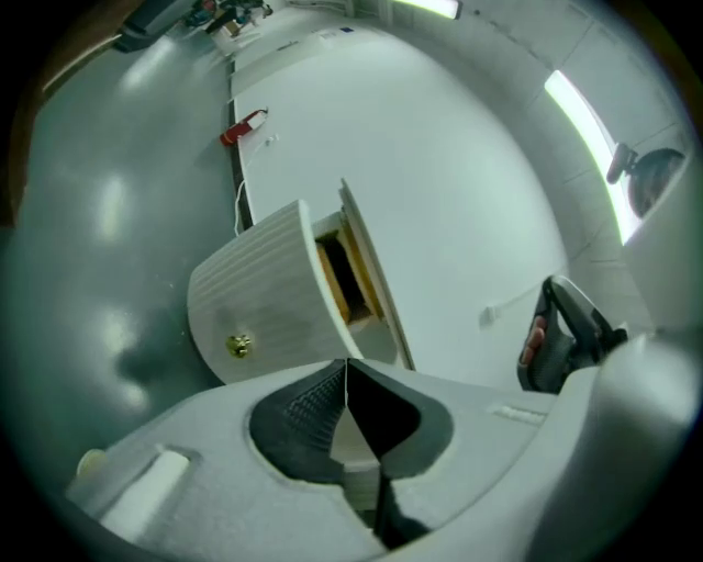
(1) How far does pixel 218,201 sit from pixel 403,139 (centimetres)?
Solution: roughly 129.2 cm
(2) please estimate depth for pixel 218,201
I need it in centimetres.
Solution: roughly 86.0 cm
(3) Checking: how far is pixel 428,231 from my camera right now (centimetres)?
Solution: roughly 87.3 cm
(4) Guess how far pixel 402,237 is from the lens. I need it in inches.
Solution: roughly 35.3 in
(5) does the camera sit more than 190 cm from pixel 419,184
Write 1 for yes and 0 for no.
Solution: 0
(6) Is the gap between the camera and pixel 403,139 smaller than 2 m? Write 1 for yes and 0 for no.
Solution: 1
